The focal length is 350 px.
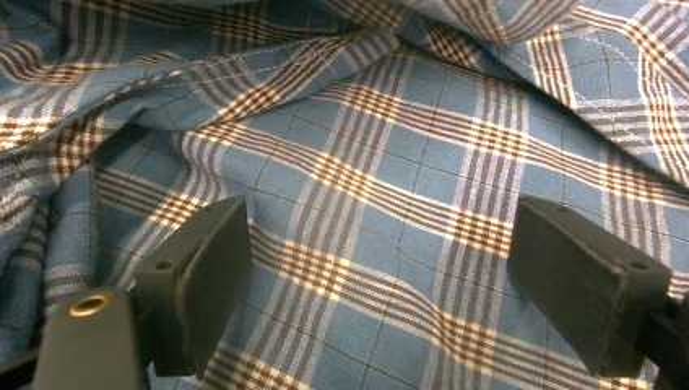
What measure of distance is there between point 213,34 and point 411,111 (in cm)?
7.8

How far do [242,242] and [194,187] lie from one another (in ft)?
0.134

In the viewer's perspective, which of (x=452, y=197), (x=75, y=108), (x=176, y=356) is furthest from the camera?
(x=452, y=197)

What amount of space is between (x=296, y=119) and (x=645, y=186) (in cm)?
11.9

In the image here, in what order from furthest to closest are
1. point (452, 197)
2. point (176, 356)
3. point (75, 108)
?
point (452, 197)
point (75, 108)
point (176, 356)

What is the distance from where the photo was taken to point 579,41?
0.122m

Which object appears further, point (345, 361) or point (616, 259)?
point (345, 361)

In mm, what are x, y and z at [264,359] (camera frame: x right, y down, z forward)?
(-21, 44, 93)

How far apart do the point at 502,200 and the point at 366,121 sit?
0.175ft

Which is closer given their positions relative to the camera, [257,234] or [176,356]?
[176,356]

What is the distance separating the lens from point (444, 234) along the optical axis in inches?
4.32

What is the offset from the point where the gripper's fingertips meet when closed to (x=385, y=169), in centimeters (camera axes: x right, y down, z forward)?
(0.4, -1.5, 0.6)

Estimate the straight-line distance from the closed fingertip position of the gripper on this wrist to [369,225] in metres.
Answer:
0.005

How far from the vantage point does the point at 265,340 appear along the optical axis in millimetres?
95

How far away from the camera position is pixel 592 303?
0.217ft

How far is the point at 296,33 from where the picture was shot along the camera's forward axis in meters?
0.129

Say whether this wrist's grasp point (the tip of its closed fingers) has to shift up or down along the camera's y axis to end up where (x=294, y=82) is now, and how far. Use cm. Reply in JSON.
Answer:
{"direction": "up", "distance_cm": 4.6}

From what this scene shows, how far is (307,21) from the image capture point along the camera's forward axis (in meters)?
0.129

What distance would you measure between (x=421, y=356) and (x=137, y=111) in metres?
0.108

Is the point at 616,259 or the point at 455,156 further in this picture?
the point at 455,156

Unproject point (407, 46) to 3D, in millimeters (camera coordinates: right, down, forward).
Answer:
(25, -58, 137)

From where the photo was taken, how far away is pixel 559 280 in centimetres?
7.4

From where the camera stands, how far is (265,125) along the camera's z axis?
12.2 cm

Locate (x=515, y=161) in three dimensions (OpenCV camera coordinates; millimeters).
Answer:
(59, -11, 119)

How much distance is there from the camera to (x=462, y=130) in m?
0.124

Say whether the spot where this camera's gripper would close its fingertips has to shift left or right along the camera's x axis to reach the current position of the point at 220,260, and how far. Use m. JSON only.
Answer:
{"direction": "left", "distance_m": 0.037}

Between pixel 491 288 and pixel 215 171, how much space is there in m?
0.093
